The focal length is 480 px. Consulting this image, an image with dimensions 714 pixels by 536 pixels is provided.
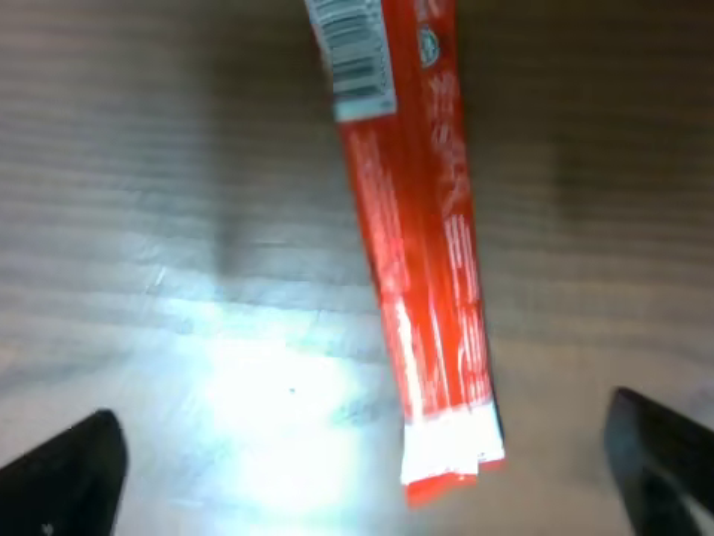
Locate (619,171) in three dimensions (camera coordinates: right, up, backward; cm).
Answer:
(7.1, 2.6, -13.0)

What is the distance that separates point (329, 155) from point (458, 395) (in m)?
0.077

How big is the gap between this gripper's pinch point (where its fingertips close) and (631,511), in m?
0.050

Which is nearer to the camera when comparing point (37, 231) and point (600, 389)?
point (37, 231)

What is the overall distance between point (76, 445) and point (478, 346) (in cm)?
10.1

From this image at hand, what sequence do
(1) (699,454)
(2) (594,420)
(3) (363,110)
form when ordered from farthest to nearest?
(2) (594,420)
(3) (363,110)
(1) (699,454)

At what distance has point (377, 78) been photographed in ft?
0.368

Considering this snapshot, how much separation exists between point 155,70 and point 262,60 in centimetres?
2.6

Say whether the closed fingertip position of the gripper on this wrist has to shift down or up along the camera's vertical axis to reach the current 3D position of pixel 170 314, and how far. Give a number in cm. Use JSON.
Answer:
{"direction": "up", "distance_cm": 2.1}

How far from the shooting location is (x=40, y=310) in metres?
0.135

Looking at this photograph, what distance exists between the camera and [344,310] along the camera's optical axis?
140 millimetres

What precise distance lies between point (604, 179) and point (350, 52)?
0.248 ft

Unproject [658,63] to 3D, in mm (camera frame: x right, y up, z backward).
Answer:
(76, 51, -121)

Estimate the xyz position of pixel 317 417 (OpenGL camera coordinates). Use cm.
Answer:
(-1.2, -4.7, -15.2)

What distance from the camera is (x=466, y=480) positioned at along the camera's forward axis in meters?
0.159

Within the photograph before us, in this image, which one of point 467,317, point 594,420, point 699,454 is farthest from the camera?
point 594,420

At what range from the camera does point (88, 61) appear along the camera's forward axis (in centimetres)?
11.4

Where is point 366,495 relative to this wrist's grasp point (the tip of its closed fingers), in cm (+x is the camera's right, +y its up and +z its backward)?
(0.4, -4.2, -6.8)

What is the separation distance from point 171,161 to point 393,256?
62 millimetres

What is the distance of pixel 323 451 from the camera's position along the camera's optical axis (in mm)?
156

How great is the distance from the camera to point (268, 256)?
0.436 feet

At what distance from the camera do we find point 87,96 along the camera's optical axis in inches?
4.58

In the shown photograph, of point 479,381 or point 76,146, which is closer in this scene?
point 76,146

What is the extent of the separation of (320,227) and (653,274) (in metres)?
0.098

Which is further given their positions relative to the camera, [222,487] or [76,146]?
[222,487]

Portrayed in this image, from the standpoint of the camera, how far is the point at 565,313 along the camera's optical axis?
0.143m

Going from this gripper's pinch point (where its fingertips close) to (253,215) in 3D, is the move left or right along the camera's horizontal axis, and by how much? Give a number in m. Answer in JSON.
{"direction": "left", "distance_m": 0.027}
